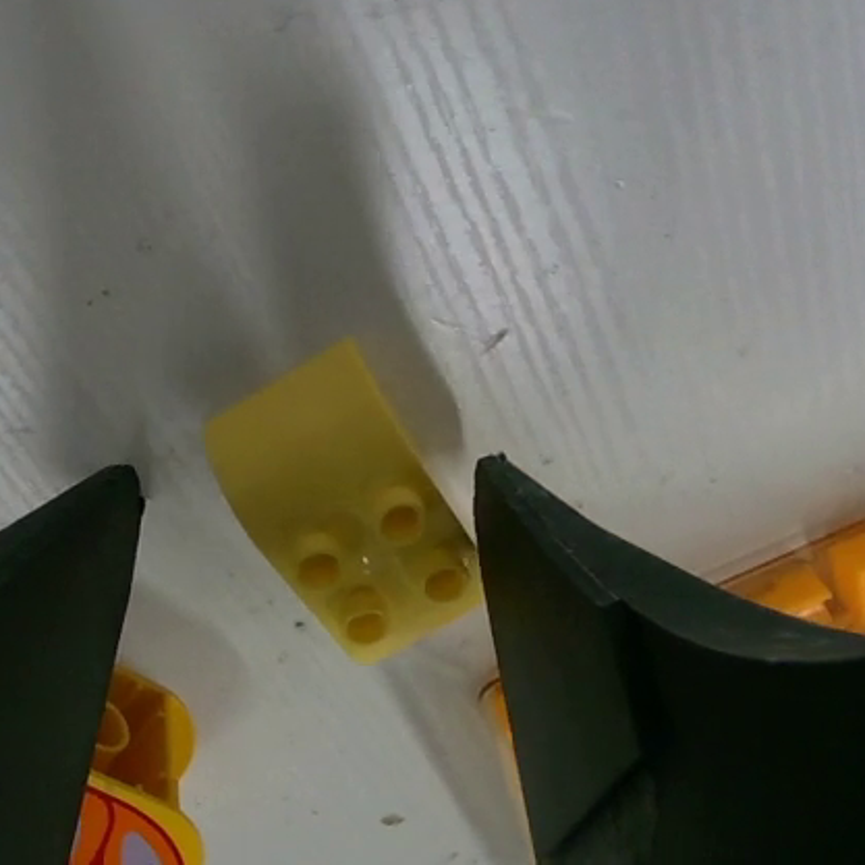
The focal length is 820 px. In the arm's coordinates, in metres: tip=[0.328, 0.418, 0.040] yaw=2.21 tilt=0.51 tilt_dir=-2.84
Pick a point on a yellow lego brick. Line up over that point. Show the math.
Yellow lego brick: pixel (326, 486)
Spot straight below the gripper: (305, 479)
Gap right in the picture ≈ 0.002 m
Gap up in the picture ≈ 0.006 m
Picture right, in the arm's axes = (cos(yaw), sin(yaw)) = (cos(2.21), sin(2.21)) = (-0.597, 0.803)
Picture up, in the arm's axes = (-sin(yaw), cos(yaw)) = (-0.803, -0.597)
Move = gap right × picture right + gap up × picture up = 0.002 × (-0.597, 0.803) + 0.006 × (-0.803, -0.597) = (-0.006, -0.002) m
Goal = tip + move = (0.328, 0.418) + (-0.006, -0.002) = (0.322, 0.416) m
Distance to move = √((-0.006)² + (-0.002)²) = 0.006 m
Already lined up (within 0.02 m)? 0.006 < 0.02, so yes
